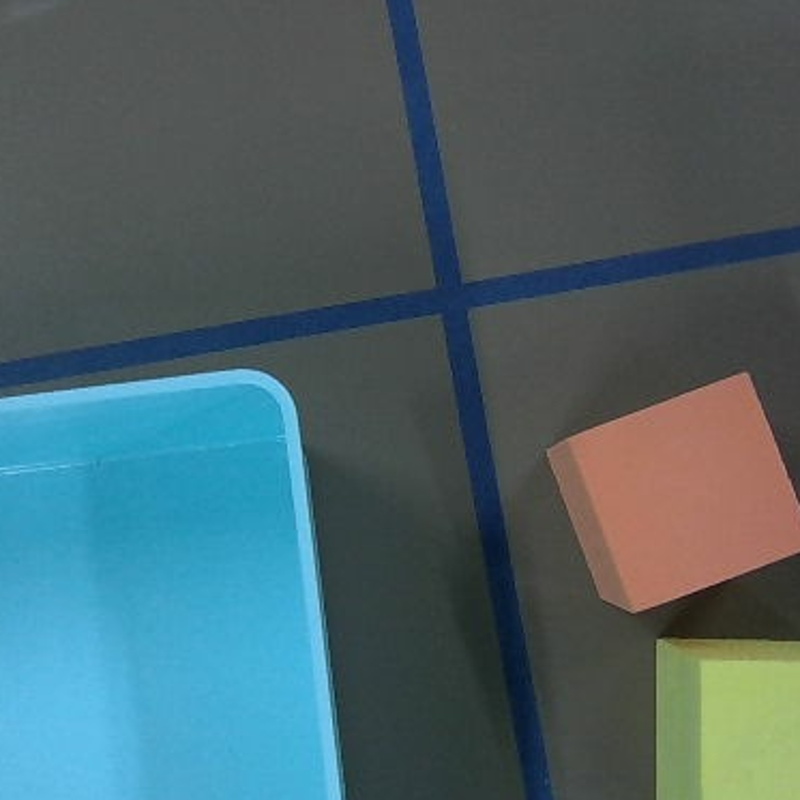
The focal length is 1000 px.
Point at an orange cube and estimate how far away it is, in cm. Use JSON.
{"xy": [680, 498], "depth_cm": 32.3}
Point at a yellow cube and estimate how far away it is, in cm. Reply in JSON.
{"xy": [775, 749], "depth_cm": 31.9}
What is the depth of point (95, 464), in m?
0.382
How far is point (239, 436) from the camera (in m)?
0.370
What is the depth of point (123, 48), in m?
0.391
